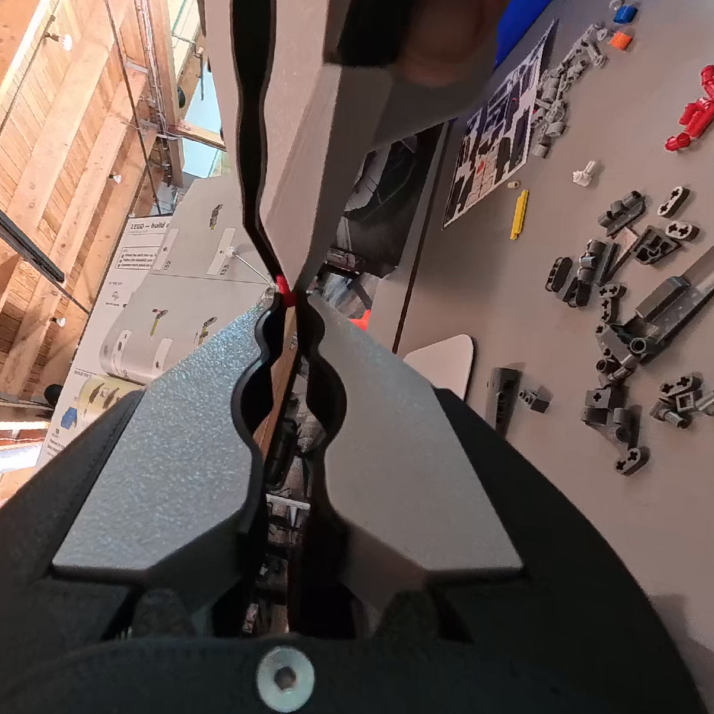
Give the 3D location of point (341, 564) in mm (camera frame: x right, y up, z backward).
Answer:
(-3, -31, -72)

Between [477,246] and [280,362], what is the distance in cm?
22.3

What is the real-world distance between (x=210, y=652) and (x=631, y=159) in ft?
1.14

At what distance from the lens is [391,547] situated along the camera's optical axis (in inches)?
2.66

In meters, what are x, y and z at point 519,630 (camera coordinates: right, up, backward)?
(0.018, -0.033, -0.061)

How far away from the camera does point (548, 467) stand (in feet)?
0.96

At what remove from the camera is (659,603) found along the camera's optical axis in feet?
0.69

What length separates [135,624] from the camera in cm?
5.4

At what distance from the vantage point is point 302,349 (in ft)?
0.41

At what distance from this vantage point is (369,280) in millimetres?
4339

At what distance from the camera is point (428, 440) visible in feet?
0.28

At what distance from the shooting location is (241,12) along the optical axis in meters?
0.11

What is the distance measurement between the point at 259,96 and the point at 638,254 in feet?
0.76

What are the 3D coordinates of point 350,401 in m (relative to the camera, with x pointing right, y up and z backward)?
(-0.002, -0.009, -0.093)

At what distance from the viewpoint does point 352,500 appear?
0.07 metres
